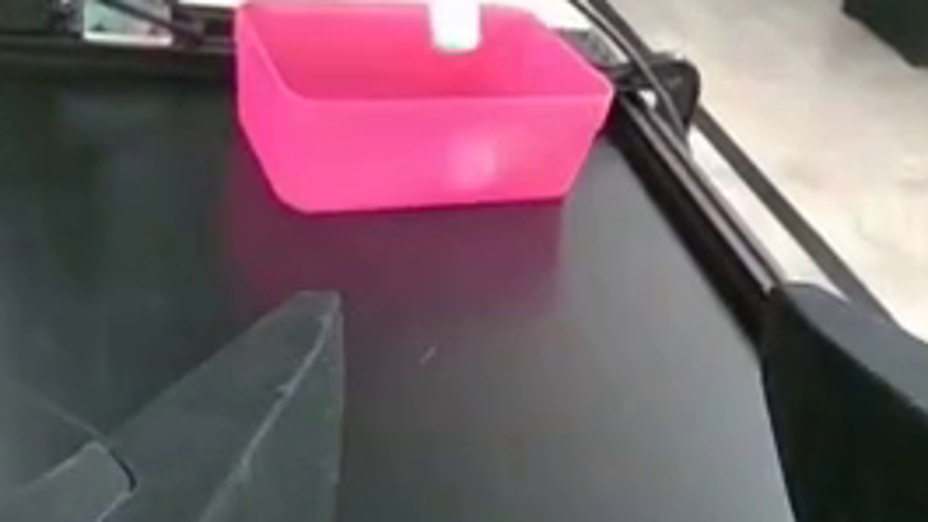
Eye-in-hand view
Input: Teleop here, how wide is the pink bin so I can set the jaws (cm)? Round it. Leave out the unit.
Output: 19
